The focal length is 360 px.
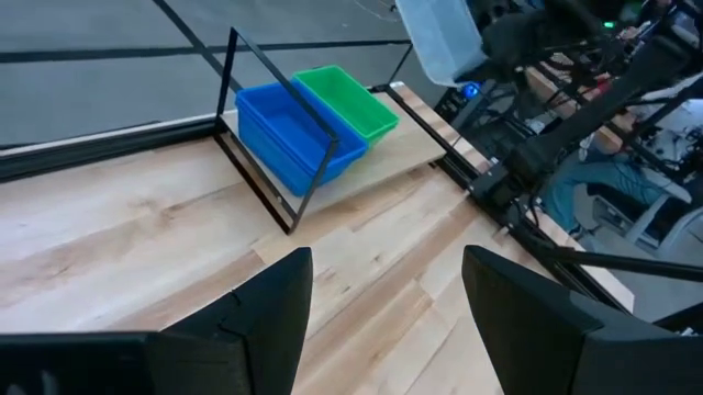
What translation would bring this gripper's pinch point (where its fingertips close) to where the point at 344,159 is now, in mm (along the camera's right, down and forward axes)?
(-24, -72, 349)

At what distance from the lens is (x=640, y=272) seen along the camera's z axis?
2.052ft

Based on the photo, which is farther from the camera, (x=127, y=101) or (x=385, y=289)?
(x=127, y=101)

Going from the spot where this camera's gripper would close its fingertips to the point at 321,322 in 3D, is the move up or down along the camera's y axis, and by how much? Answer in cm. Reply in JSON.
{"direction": "down", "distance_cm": 12.8}

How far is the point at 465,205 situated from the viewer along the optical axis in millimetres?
739

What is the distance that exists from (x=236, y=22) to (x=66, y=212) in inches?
104.48

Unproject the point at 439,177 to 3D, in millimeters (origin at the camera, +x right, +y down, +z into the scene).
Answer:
(182, -51, 764)

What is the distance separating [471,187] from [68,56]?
1.979 meters

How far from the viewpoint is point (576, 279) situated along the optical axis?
2.363 ft

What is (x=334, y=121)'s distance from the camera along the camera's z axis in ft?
1.685

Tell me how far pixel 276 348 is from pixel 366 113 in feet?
1.860

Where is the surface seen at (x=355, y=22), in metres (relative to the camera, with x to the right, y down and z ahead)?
(0.003, -1.862, 3.689)

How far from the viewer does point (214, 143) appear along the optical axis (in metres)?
0.538

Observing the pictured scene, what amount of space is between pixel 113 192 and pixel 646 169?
90.29 inches

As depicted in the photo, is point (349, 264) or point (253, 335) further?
point (349, 264)

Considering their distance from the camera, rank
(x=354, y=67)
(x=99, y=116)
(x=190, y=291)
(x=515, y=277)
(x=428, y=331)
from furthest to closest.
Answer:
(x=354, y=67)
(x=99, y=116)
(x=428, y=331)
(x=190, y=291)
(x=515, y=277)

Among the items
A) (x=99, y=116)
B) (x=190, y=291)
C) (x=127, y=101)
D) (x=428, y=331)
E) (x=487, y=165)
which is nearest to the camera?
(x=190, y=291)

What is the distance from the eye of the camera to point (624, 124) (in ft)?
5.902

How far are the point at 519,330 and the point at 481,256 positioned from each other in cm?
2.4

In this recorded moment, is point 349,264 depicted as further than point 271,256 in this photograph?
Yes

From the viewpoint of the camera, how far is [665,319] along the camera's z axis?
638 millimetres

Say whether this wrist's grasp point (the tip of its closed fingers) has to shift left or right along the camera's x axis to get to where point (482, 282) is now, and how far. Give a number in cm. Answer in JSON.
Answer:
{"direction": "right", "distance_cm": 2.3}

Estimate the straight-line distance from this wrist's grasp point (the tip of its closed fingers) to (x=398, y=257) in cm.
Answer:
45.8

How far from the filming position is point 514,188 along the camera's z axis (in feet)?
2.357

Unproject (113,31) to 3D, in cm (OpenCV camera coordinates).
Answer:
(-132.7, -93.5, 193.4)

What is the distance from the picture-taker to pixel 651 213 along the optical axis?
185.1 cm
